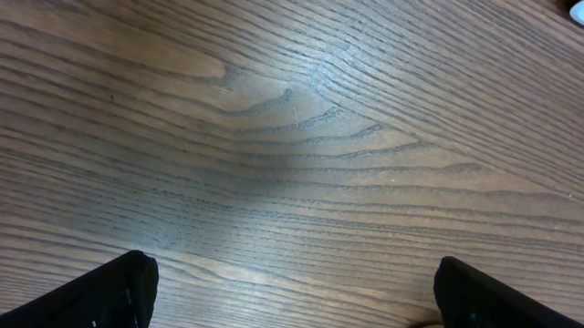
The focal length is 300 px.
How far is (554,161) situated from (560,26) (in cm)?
9.6

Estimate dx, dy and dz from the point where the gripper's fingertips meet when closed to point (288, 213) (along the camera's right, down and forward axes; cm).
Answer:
(-0.2, -0.1, 10.2)

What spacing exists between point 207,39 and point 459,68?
0.154 meters

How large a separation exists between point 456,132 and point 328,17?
115 mm

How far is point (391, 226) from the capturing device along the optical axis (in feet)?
0.705

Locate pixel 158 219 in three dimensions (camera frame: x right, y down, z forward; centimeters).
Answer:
(-8.4, 3.4, 18.3)

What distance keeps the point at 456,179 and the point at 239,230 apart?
6.20 inches

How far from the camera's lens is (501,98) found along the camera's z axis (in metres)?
0.198

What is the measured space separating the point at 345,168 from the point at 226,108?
3.28 inches

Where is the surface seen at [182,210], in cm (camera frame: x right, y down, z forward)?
(-6.9, 2.8, 18.4)

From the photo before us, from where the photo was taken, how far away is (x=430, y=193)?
212mm

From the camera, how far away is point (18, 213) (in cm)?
16.8

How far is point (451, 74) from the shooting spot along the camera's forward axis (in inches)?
7.34

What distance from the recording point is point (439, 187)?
0.694ft

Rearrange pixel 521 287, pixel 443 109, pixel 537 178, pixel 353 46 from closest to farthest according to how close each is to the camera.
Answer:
pixel 353 46 → pixel 443 109 → pixel 537 178 → pixel 521 287

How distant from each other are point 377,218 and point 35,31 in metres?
0.223

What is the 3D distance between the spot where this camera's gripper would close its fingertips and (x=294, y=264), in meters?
0.122

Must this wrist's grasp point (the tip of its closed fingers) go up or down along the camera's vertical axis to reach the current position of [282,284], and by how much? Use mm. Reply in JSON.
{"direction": "down", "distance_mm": 53}

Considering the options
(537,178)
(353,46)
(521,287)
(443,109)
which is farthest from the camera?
(521,287)

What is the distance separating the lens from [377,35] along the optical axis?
17.1 centimetres

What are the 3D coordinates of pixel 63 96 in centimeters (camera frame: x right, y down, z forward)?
(-12.0, -3.6, 15.3)

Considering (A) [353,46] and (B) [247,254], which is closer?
(A) [353,46]

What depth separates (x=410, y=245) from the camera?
0.224 m

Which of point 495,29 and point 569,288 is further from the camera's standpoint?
point 569,288

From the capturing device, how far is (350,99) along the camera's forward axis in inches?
7.10

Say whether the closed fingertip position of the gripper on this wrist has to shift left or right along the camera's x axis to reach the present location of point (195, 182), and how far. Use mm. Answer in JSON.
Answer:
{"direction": "left", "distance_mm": 58}

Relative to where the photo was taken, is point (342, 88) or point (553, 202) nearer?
point (342, 88)
